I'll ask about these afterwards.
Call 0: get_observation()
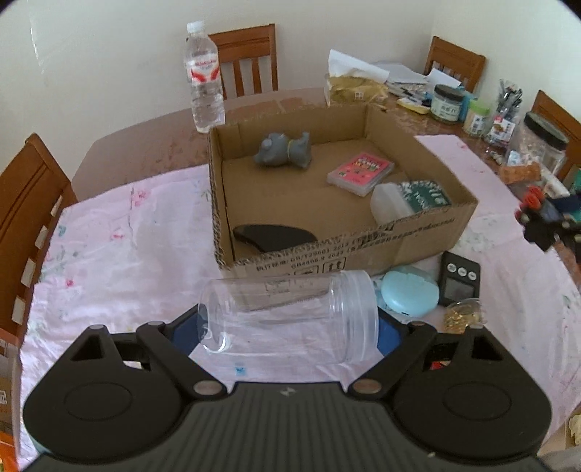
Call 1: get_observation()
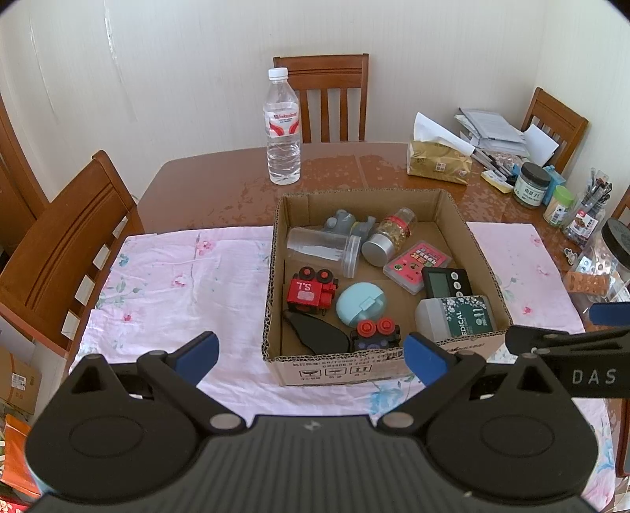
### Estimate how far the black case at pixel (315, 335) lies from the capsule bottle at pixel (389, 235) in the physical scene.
160 mm

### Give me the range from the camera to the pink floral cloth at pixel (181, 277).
401 mm

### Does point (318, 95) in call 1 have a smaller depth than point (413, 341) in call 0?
No

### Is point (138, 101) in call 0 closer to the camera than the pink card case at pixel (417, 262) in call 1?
No

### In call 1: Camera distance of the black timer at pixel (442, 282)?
334 mm

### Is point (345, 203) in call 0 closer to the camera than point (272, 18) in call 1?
Yes

